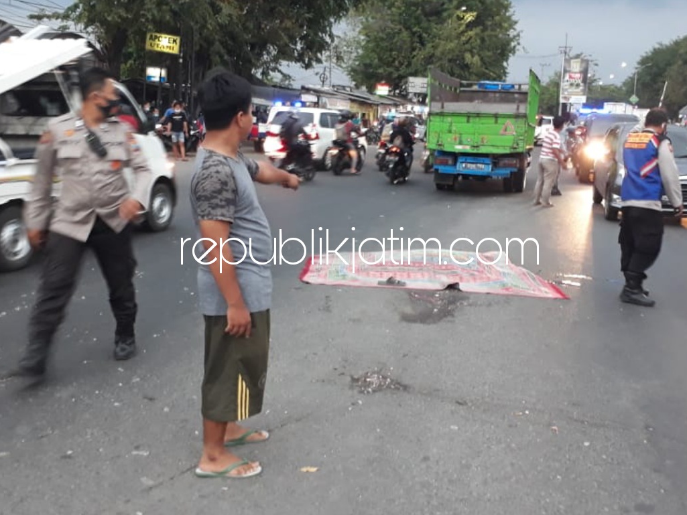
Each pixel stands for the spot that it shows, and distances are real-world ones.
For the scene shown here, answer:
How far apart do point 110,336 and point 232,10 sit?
73.9 ft

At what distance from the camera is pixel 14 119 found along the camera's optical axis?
7357 millimetres

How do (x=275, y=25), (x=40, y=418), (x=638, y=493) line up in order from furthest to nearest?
(x=275, y=25)
(x=40, y=418)
(x=638, y=493)

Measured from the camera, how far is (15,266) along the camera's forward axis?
21.7 feet

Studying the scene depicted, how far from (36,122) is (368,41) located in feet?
159

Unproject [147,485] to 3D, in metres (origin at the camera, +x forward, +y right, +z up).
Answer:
(3.01, -0.84, -0.97)

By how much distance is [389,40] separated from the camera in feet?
170

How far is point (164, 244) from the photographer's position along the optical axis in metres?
8.13

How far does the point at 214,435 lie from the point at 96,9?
854 inches

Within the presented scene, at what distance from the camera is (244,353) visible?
2.94m

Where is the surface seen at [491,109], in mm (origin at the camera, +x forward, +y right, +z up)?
(15049, 3205, 3205)

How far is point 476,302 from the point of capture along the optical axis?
6039mm

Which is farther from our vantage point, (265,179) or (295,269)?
(295,269)

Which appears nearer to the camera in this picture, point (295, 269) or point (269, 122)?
point (295, 269)

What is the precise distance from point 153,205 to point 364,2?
2408cm

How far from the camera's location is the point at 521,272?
711cm

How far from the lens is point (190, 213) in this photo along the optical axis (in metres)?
10.1

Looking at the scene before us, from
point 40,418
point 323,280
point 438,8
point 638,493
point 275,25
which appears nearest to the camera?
point 638,493

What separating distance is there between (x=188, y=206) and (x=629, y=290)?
698cm

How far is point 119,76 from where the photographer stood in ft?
87.8

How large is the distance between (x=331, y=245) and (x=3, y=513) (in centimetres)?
584

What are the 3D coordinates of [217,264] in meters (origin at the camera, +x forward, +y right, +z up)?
(2.74, -0.49, -0.03)

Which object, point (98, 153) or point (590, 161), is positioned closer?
point (98, 153)
